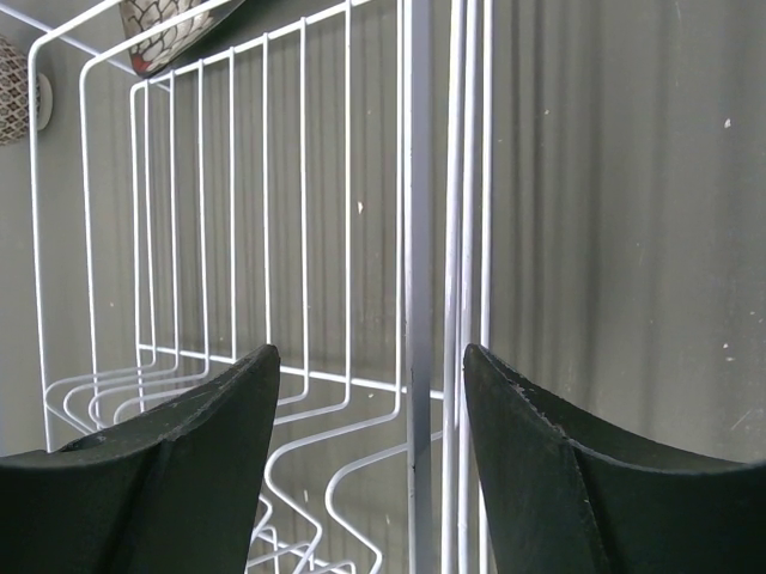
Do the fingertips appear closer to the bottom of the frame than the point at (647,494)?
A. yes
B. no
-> B
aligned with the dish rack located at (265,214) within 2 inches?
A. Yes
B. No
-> B
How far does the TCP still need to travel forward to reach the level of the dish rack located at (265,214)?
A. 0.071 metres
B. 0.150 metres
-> B
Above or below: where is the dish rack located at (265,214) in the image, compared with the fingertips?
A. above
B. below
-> A
